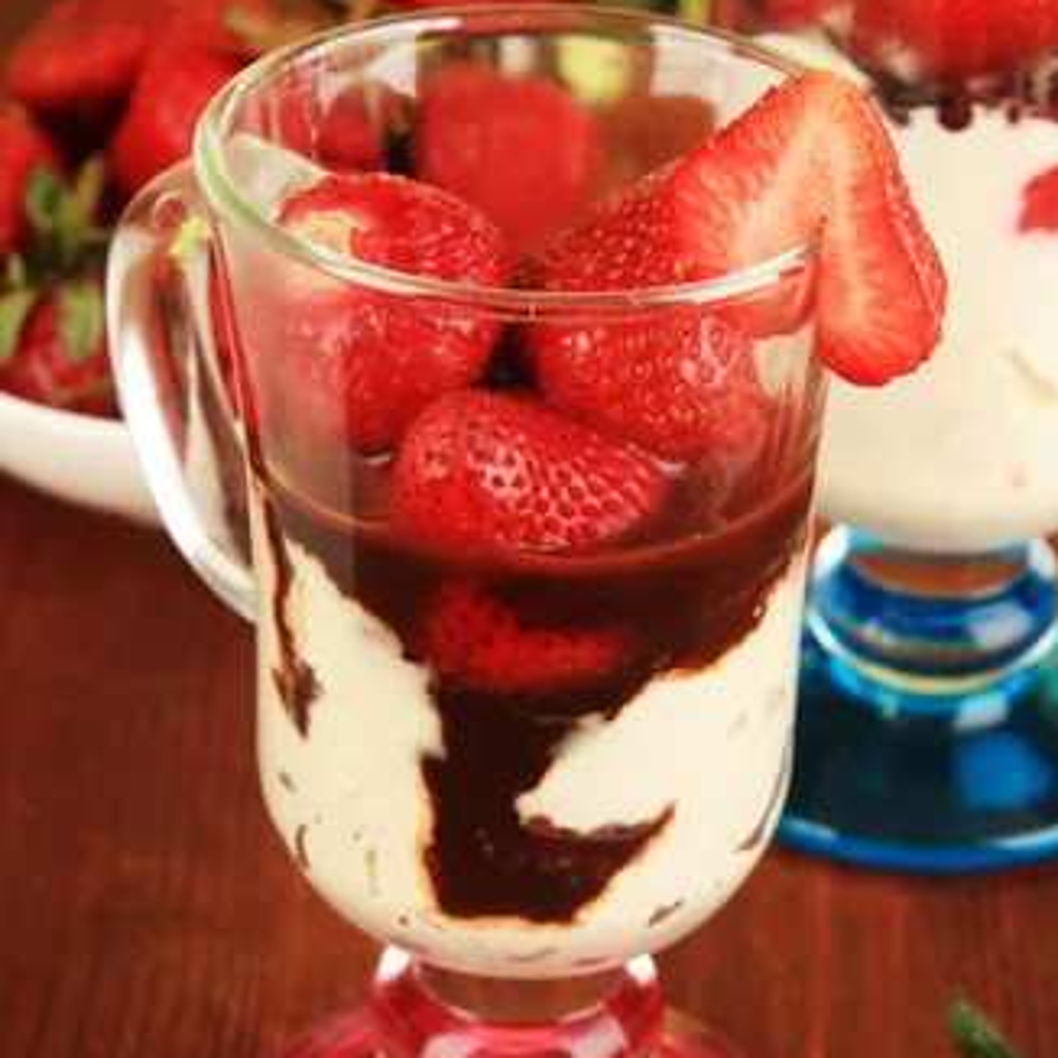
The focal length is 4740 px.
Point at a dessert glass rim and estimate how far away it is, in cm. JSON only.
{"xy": [488, 27], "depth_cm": 56.7}
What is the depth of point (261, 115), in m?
0.55
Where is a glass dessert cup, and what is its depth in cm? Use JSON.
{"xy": [462, 757], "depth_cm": 53.4}
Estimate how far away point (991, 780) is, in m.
0.67
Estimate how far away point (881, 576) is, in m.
0.69
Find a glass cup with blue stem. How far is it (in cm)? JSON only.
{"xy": [1017, 251], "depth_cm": 61.6}
